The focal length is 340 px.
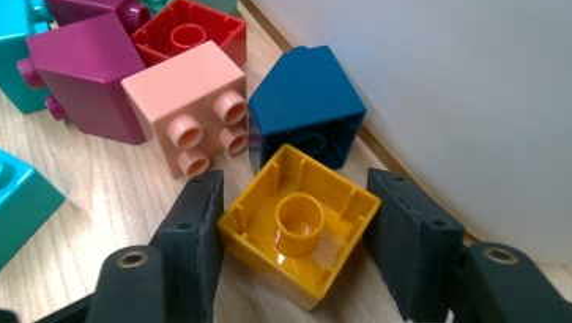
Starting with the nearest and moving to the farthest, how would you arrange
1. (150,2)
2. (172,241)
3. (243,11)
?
(172,241) → (150,2) → (243,11)

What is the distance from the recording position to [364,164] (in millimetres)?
128

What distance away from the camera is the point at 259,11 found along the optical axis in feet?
0.54

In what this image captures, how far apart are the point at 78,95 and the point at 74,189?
0.03 meters

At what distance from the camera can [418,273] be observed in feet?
0.23

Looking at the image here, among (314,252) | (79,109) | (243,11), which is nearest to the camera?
(314,252)

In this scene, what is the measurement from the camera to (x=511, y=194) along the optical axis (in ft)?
0.29

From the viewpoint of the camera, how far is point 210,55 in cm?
10.5

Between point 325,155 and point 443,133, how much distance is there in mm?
33

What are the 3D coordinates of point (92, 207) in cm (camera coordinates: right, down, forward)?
(-6.4, 1.5, 10.9)

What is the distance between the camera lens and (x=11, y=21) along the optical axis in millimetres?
106

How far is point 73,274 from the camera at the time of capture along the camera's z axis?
0.320 ft

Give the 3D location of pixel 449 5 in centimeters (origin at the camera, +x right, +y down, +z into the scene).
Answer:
(3.5, -3.4, 7.7)

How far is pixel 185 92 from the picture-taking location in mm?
96

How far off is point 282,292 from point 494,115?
71 mm

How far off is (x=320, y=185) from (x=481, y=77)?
0.04 meters

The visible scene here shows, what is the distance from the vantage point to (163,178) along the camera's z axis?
4.62 inches

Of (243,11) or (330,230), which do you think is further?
(243,11)

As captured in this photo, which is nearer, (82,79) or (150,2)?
(82,79)

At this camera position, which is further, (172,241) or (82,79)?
(82,79)

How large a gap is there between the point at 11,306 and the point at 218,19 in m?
0.12

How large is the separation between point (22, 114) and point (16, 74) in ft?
0.07

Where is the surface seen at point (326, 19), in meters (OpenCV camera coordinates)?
(0.013, -0.046, 0.114)
